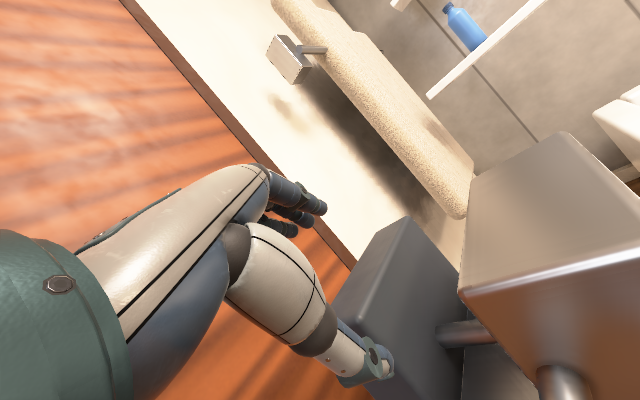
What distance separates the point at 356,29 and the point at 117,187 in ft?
6.74

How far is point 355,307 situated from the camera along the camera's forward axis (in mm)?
167

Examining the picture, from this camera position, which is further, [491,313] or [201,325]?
[491,313]

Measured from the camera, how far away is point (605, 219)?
88 millimetres

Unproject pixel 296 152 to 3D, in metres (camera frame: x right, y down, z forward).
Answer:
(-0.072, -0.145, 0.761)

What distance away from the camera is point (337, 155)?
88.7 cm

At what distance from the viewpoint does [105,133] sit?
31.5cm

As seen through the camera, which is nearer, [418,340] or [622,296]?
[622,296]

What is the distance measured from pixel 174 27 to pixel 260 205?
34.70 inches

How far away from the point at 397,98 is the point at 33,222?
1.01 m

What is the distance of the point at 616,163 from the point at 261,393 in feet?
7.24

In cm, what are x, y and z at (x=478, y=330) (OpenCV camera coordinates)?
(10.5, 8.7, 16.6)

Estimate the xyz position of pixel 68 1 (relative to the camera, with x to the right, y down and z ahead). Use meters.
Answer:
(-0.383, -0.302, 0.379)

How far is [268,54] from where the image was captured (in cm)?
72.7

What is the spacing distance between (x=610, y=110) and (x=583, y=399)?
1732 millimetres

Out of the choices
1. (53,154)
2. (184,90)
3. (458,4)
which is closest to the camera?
(53,154)

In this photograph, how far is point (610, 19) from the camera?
1.25 metres

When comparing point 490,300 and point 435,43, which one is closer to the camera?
point 490,300

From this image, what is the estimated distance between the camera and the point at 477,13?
4.871 ft

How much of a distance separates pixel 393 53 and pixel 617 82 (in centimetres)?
123.3

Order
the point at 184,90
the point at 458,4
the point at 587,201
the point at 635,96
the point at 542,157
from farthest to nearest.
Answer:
the point at 458,4, the point at 635,96, the point at 184,90, the point at 542,157, the point at 587,201

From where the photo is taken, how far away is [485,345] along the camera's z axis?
18.0 centimetres

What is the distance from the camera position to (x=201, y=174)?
1.200ft
